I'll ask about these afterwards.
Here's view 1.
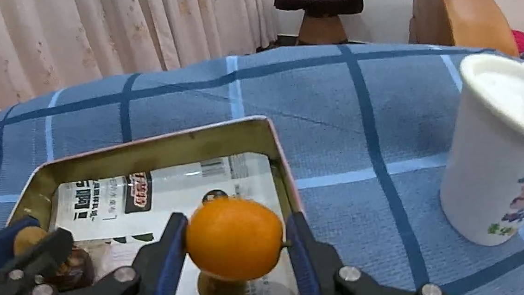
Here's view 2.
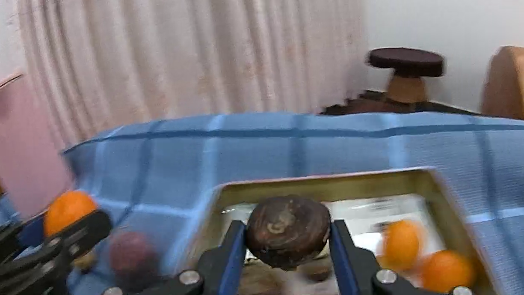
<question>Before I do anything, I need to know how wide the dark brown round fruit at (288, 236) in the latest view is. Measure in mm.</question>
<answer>36 mm.</answer>
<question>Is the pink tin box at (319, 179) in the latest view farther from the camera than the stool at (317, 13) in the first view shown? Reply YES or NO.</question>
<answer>NO.</answer>
